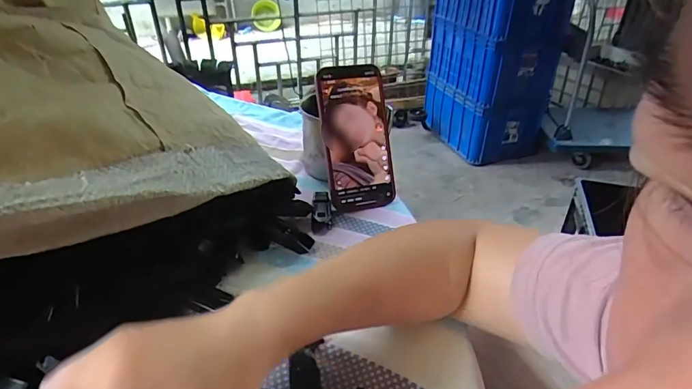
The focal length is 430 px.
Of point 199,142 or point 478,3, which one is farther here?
point 478,3

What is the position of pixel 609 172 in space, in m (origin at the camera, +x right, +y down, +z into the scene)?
(1.372, -0.115, 2.234)

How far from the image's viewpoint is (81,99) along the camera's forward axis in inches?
13.72

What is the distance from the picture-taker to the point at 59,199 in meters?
0.290

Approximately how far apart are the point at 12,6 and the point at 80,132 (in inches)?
7.42

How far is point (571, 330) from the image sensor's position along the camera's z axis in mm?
272

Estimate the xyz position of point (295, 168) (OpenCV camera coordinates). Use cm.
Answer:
(-6.8, -3.4, 57.6)

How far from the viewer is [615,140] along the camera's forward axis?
2294 mm

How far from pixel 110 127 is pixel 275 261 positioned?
0.608ft

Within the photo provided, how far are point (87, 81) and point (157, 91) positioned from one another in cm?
6.9

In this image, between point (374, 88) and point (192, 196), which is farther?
point (374, 88)

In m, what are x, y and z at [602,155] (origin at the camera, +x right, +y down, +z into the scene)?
(1.344, -0.202, 2.253)

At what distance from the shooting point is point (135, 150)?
1.171 feet

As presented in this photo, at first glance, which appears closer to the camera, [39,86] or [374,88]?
[39,86]

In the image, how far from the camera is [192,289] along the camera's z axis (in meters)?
0.367

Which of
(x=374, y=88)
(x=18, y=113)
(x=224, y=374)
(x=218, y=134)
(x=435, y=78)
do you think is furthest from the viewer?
(x=435, y=78)

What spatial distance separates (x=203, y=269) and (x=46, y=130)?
0.534 ft

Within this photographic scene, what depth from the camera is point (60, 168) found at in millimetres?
318

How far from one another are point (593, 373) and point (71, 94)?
0.427m

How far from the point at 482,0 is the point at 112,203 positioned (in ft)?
6.595

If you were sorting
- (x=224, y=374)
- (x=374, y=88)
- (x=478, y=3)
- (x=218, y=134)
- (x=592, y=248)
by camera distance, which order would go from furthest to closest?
1. (x=478, y=3)
2. (x=374, y=88)
3. (x=218, y=134)
4. (x=592, y=248)
5. (x=224, y=374)

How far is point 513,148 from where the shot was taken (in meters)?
2.340

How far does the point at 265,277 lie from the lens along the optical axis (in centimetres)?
40.3
